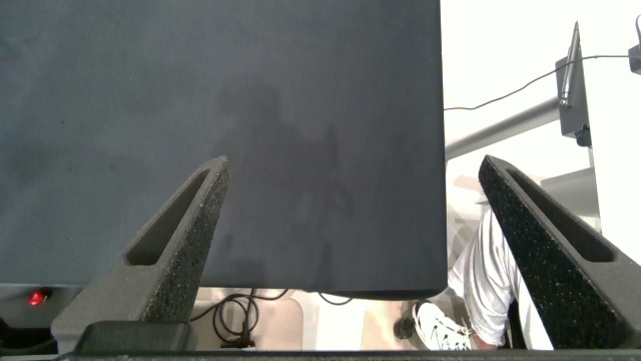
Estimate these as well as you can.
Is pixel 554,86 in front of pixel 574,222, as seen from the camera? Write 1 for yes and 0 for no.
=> 0
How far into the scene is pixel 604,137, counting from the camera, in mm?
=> 563 millimeters.
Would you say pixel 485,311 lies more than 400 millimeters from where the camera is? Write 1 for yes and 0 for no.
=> 1
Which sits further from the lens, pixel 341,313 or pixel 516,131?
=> Pixel 341,313.
